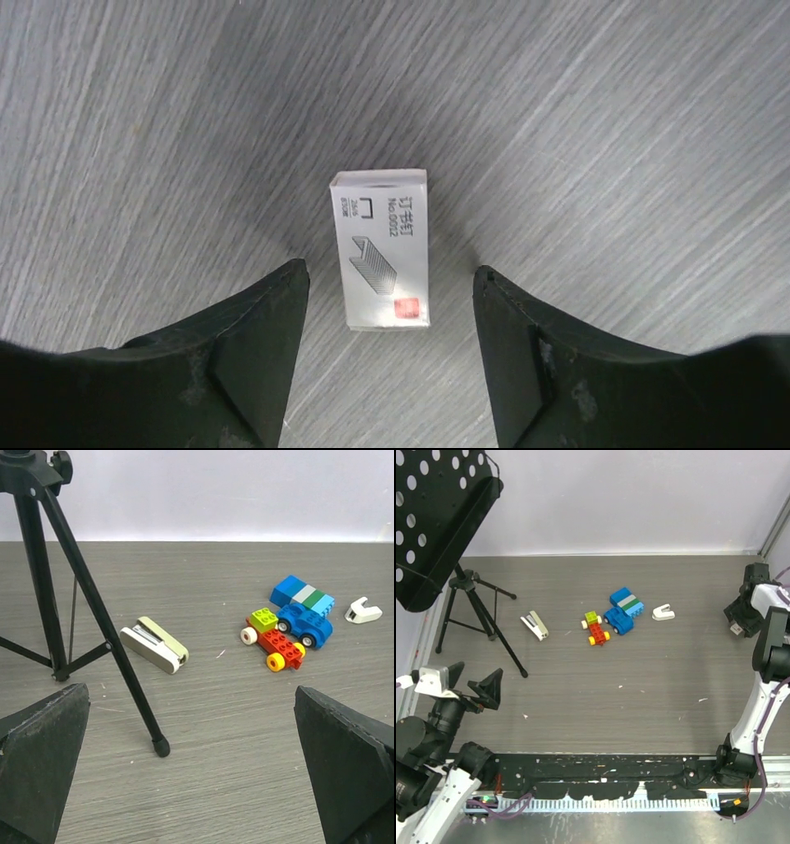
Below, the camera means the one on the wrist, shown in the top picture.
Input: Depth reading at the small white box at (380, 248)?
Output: Approximately 13.5 centimeters.
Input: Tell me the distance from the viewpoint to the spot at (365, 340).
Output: Somewhere near 17.1 centimeters.
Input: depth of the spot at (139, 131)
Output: That's 13.9 centimeters.
